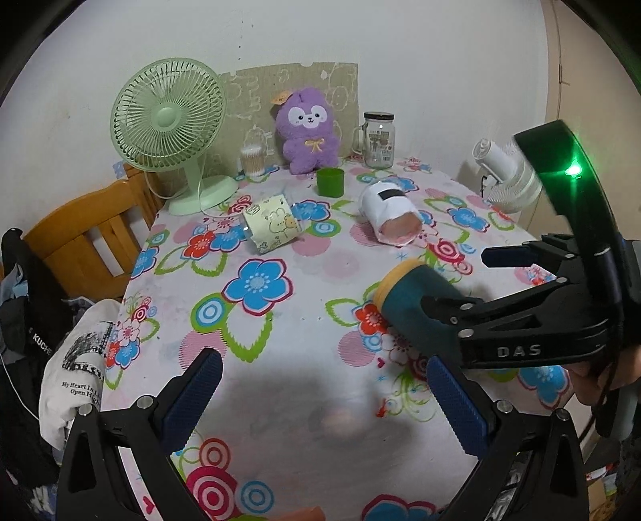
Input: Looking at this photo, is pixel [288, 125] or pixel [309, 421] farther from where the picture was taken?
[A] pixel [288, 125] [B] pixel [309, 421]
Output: A
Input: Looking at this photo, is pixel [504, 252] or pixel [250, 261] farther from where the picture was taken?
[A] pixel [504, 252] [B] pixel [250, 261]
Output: B
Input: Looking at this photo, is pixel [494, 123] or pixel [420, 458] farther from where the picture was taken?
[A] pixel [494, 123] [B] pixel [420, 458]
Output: A
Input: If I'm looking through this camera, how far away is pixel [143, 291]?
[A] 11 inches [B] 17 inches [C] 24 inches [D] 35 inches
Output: A
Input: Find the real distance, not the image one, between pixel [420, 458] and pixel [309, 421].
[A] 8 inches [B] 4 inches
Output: B
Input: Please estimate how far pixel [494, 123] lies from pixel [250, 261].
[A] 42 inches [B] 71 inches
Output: A
